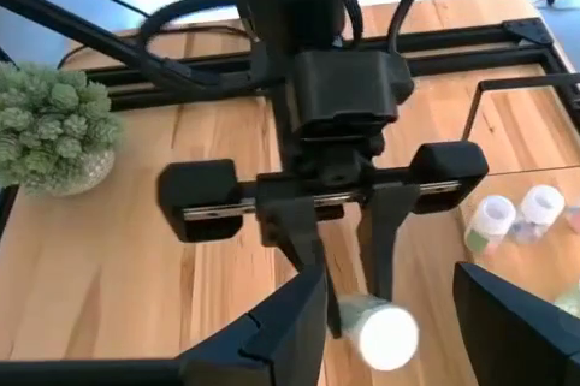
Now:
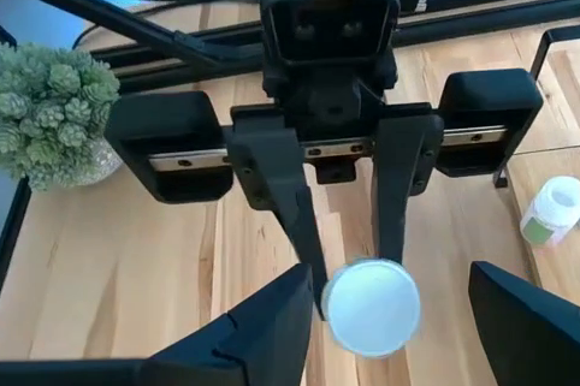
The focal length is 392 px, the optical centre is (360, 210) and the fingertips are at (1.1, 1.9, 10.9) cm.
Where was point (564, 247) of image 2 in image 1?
[499, 253]
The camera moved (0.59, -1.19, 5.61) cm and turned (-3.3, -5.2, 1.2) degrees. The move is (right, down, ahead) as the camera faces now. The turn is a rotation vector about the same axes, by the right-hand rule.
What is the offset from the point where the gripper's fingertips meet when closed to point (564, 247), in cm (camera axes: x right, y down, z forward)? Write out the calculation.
Same point in image 1: (499, 253)
Lens distortion: small
With the camera's turn undone = (499, 253) rotated by (3.3, 5.2, -1.2) degrees = (540, 228)
Shift in x = 540 - 564 = -24 px
Pixels from centre = 540 - 360 = 180 px
Depth = (focal length × move right - pixels from centre × move ahead) / shift = (392 × 0.59 - 180 × 5.61) / (-24) = (231.28 - 1009.8) / (-24) = -778.52 / (-24) = 32.4 cm
Right of the camera = (x - centre x) × depth / focal length = (564 - 360) × 32.4 / 392 = 16.9 cm
Down from the camera = (y - centre y) × depth / focal length = (247 - 210) × 32.4 / 392 = 3.1 cm
From the fingertips = (right, down, depth) - fingertips = (16.9, 3.1, 32.4) - (1.1, 1.9, 10.9) = (15.8, 1.2, 21.5) cm
Between the fingers? no
